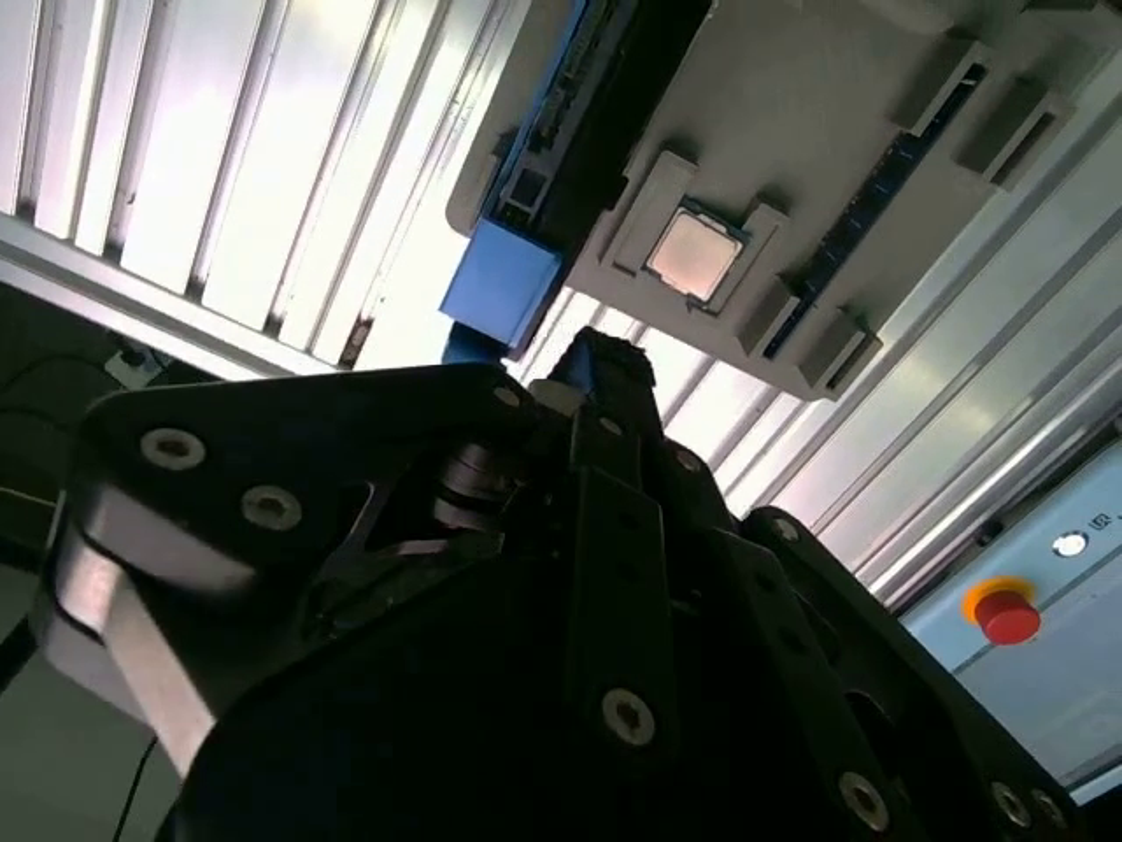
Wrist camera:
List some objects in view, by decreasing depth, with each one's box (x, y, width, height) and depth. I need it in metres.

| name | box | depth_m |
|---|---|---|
| red emergency stop button | [973, 589, 68, 57] | 0.368 |
| blue plastic block | [440, 219, 121, 128] | 0.166 |

